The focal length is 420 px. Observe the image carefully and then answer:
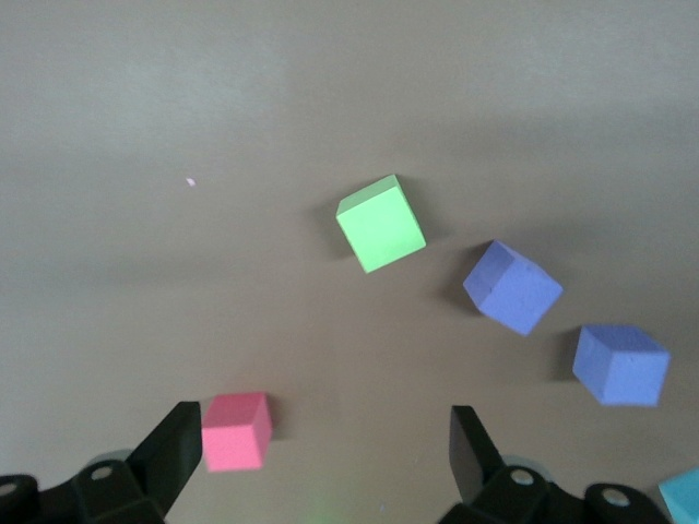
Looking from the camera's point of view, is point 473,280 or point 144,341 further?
point 144,341

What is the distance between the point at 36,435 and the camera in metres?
0.527

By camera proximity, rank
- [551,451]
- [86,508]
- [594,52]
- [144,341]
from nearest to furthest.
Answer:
[86,508], [594,52], [144,341], [551,451]

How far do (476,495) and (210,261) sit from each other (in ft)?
1.274

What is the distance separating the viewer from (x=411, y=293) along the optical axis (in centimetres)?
45.9

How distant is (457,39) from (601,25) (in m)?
0.126

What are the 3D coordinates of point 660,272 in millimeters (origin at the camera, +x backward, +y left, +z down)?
(-451, -331, 6)

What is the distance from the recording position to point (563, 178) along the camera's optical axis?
416 mm

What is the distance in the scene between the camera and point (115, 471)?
4.14 inches

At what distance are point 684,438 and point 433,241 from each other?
1.382ft

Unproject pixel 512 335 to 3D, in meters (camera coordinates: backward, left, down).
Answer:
(-0.478, -0.181, 0.078)

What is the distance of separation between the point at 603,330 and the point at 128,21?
22.08 inches

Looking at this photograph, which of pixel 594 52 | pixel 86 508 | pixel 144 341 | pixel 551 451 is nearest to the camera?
pixel 86 508

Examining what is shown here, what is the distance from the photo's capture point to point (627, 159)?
1.345 feet

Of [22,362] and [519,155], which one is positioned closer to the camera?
[519,155]

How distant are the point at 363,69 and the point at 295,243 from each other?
0.589 ft

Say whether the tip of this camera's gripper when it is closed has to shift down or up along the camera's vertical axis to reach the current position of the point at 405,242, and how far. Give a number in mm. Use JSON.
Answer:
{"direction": "up", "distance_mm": 83}

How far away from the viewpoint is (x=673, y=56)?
37.8 centimetres

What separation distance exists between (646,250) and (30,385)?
0.715m

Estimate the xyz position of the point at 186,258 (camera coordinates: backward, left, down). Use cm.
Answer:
(-44.5, 17.5, -0.9)

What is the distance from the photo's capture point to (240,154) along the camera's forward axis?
0.407 meters

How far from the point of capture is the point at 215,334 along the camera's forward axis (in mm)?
477

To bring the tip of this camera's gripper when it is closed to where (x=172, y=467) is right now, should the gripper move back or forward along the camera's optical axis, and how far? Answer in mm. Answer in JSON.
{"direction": "back", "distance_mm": 37}

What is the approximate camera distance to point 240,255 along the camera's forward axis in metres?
0.444

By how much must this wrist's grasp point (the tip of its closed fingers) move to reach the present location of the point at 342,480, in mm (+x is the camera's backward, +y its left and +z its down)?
(-388, 3, 219)

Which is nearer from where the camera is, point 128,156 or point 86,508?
point 86,508

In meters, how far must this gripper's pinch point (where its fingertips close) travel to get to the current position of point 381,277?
0.296
